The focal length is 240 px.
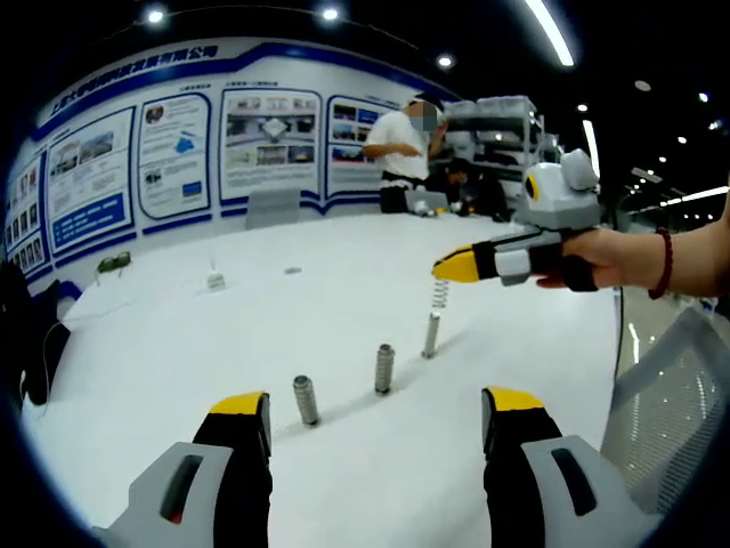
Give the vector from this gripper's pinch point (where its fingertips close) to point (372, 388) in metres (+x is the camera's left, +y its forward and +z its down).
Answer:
(0.002, 0.115, 0.053)

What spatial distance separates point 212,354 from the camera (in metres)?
0.252

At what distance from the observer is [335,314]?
36.1cm

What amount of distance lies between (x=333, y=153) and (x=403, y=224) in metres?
1.560

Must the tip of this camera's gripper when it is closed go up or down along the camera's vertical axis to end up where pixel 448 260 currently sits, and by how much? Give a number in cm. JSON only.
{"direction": "up", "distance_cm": 7.7}

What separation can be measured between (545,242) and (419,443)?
204mm

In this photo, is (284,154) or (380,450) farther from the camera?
(284,154)

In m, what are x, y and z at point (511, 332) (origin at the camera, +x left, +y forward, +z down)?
(-0.213, 0.317, 0.080)

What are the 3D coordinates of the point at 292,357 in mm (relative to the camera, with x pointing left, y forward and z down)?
(93, 267, 93)

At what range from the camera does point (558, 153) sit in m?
2.359

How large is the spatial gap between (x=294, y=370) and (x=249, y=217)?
1713mm

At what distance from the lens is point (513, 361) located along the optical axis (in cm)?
25.9

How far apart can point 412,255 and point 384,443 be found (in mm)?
531

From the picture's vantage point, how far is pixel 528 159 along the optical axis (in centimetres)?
166.1

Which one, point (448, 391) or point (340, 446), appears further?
point (448, 391)

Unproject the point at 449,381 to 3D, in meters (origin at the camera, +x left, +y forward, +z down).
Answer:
(-0.086, 0.238, 0.111)

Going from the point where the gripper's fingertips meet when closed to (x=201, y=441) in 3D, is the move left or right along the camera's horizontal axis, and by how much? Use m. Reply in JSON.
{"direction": "left", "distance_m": 0.065}

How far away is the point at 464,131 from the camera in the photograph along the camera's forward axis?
8.394 feet

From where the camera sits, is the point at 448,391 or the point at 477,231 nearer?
the point at 448,391

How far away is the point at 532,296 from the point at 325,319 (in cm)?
41.8

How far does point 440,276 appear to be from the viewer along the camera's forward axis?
0.233m

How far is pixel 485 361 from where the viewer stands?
0.264 meters

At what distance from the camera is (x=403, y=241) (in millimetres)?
780

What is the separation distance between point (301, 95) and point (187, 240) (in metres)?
1.675

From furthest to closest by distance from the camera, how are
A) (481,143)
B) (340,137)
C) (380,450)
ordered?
(481,143)
(340,137)
(380,450)

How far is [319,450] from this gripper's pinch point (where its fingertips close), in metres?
0.104

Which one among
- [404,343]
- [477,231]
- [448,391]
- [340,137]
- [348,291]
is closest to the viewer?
[448,391]
